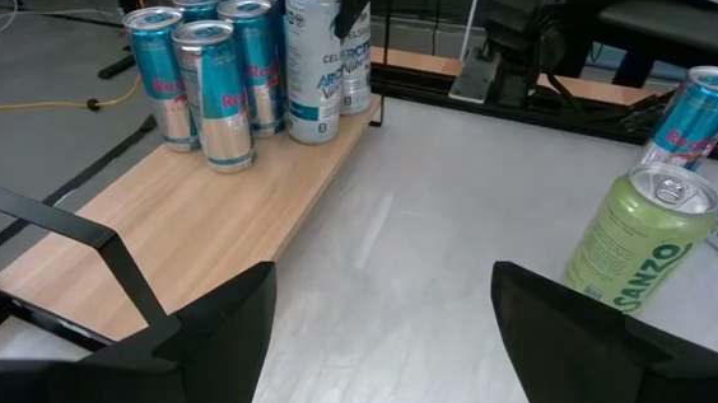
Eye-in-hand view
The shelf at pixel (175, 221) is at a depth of 351 mm.
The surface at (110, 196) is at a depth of 372 mm.
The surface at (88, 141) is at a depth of 2013 mm.
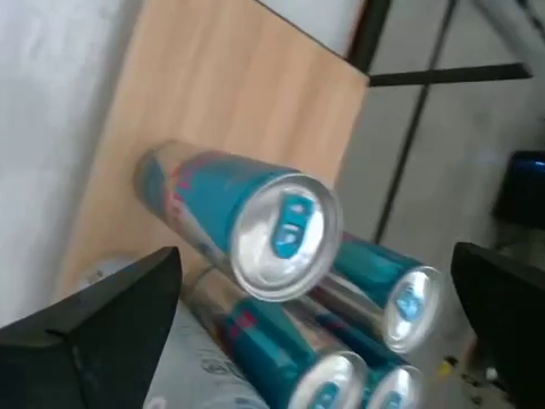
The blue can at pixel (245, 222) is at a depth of 143 mm.
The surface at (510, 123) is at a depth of 2328 mm.
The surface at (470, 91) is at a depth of 2002 mm.
